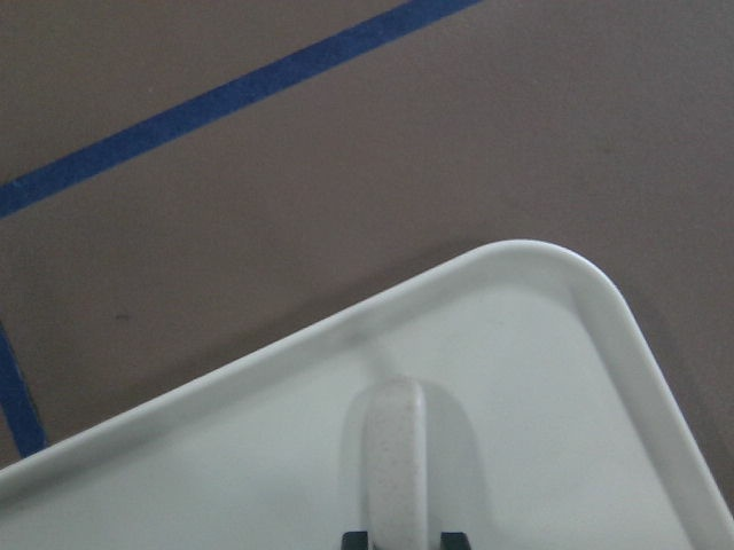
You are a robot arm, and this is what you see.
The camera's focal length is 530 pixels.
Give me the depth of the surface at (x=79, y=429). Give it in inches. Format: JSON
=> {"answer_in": 6.6}
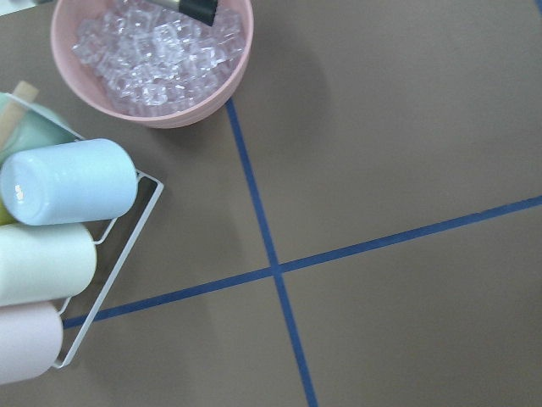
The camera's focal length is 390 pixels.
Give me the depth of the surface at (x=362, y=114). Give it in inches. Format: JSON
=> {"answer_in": 17.5}
